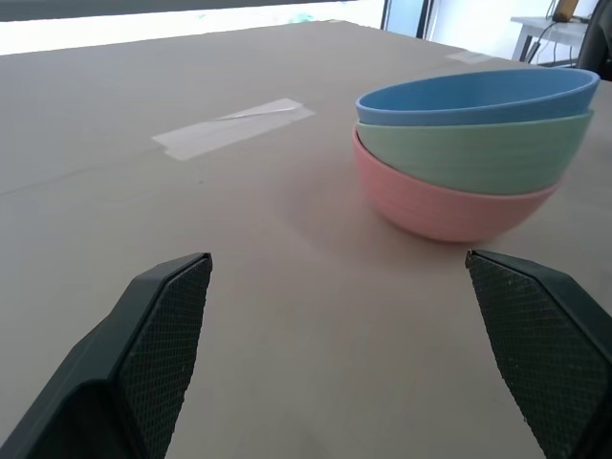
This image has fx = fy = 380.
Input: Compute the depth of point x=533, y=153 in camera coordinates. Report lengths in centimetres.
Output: 19.6
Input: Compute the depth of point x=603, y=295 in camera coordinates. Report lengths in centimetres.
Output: 23.8
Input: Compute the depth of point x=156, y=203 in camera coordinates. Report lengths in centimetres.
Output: 29.2
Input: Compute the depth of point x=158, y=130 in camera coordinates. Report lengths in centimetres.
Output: 39.9
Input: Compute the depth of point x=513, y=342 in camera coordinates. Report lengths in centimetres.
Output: 8.1
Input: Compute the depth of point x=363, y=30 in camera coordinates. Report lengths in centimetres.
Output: 91.0
